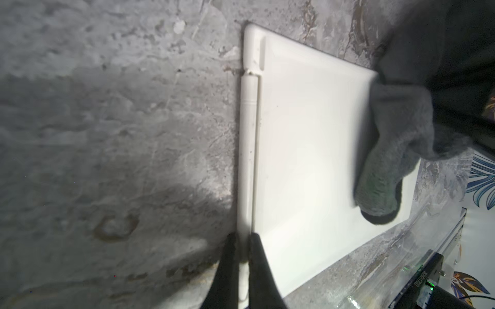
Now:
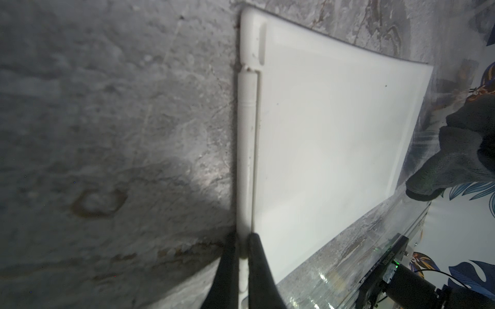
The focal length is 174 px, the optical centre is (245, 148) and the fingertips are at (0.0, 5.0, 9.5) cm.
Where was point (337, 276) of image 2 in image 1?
[359, 299]
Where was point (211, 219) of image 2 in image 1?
[215, 239]
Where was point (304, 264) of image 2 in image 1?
[316, 284]
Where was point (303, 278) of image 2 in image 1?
[319, 301]
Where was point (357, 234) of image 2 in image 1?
[376, 252]
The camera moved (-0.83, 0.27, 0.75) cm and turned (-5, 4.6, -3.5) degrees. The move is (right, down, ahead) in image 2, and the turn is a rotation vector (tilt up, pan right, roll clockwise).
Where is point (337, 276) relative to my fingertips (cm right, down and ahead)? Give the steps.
In image 1: (359, 299)
Lens distortion: small, but non-square pixels can throw off triangulation
Estimated depth ≈ 21.8 cm
Right of the camera ≈ 11.6 cm
Down from the camera ≈ 15.2 cm
Offset = (right, down, depth) - fingertips = (11.6, 15.2, 21.8) - (0.0, 5.0, 9.5) = (11.6, 10.2, 12.3) cm
Between the fingers? no
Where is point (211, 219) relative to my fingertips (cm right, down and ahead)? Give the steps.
In image 1: (215, 239)
Lens distortion: small
With the camera's turn undone = (215, 239) rotated by (5, -4.6, 3.5) degrees = (197, 220)
Disparity in x = 197 - 211 = -14 px
Pixels from centre = 197 - 245 = -48 px
Depth = (focal length × move right - pixels from centre × move ahead) / disparity = (174 × (-0.83) - (-48) × 0.75) / (-14) = (-144.42 - (-36)) / (-14) = -108.42 / (-14) = 7.7 cm
Right of the camera = (x - centre x) × depth / focal length = (211 - 245) × 7.7 / 174 = -1.5 cm
Down from the camera = (y - centre y) × depth / focal length = (219 - 148) × 7.7 / 174 = 3.1 cm
Offset = (right, down, depth) - fingertips = (-1.5, 3.1, 7.7) - (0.0, 5.0, 9.5) = (-1.5, -1.9, -1.8) cm
Between the fingers? no
